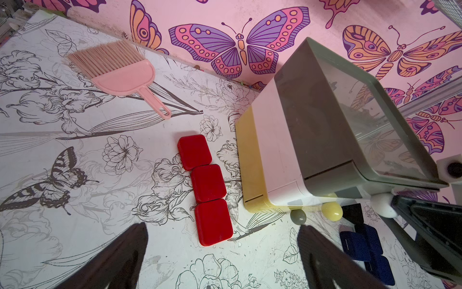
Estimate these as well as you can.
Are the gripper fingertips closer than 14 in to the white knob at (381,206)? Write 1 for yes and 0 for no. 1
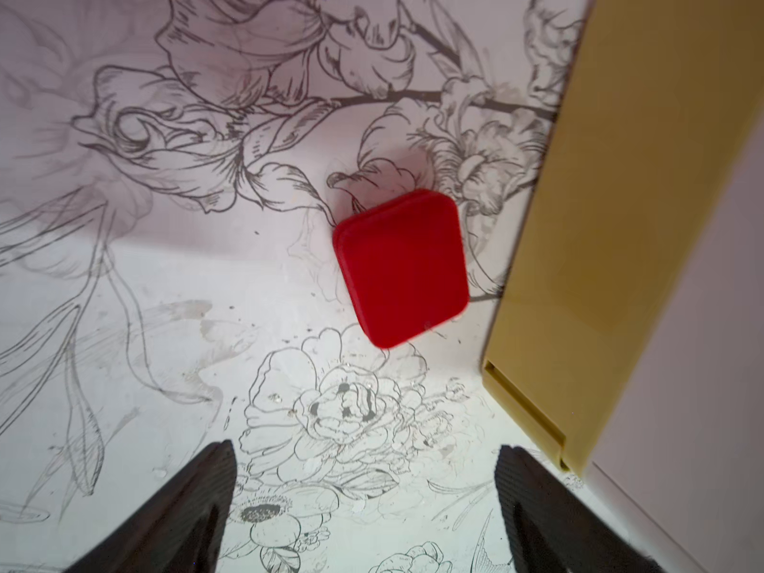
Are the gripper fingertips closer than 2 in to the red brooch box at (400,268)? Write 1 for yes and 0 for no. 0
